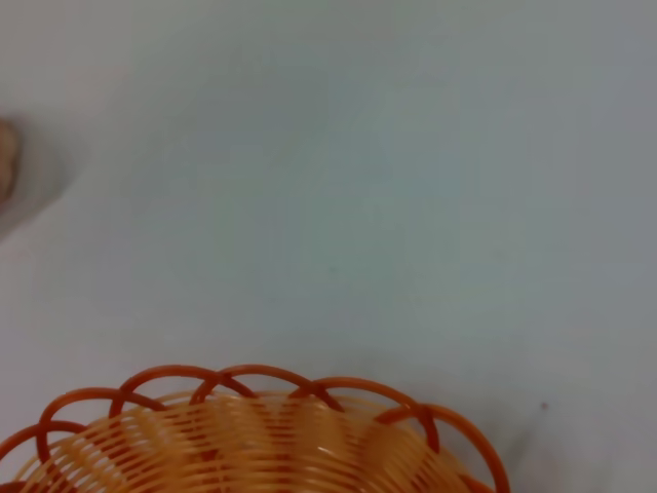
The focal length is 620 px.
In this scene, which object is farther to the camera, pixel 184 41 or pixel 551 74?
pixel 184 41

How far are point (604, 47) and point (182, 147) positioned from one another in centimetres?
19.4

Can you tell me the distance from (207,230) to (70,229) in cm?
6.4

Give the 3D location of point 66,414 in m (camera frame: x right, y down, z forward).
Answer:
(-0.106, 0.066, 0.248)

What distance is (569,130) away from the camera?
263 millimetres

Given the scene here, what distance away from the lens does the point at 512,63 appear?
0.28 m

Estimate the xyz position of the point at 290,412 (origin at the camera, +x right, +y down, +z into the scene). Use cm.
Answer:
(-1.5, 5.5, 20.8)

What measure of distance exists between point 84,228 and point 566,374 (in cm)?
21.0

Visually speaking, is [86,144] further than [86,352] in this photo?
Yes

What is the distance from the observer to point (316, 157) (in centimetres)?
27.7

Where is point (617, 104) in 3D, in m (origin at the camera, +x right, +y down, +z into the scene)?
(0.119, -0.061, 0.265)

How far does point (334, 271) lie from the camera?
0.836 ft

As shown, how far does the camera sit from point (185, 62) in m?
0.31

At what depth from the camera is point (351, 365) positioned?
9.42 inches

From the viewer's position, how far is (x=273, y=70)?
0.30 m

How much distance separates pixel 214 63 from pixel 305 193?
88mm

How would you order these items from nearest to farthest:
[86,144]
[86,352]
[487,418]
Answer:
[487,418] < [86,352] < [86,144]

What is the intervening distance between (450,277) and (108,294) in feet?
0.47

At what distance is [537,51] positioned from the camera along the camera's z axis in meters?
0.28

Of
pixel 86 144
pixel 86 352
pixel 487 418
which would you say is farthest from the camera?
pixel 86 144

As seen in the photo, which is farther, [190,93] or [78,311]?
[190,93]

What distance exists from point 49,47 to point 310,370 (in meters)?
0.22

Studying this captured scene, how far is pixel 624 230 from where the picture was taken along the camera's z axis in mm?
244
